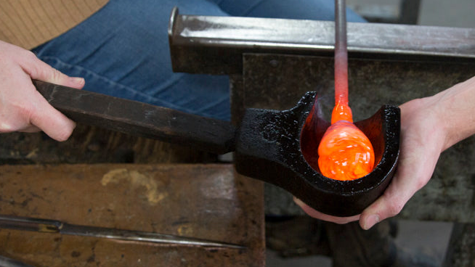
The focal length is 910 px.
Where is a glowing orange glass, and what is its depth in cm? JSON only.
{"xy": [344, 147], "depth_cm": 84.6}
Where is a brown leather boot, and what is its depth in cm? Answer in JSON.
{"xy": [375, 263], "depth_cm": 132.5}
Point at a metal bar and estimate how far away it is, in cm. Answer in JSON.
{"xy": [317, 40], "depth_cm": 94.4}
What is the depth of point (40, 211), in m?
0.938
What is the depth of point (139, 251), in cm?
90.8
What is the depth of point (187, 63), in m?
0.963
